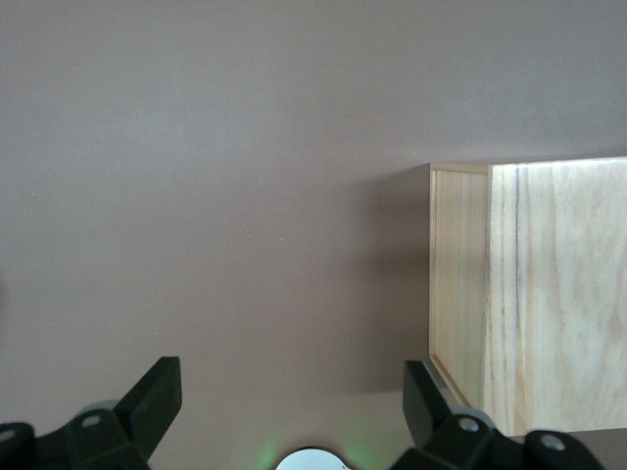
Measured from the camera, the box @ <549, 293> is forty-four centimetres away.
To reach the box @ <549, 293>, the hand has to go right.
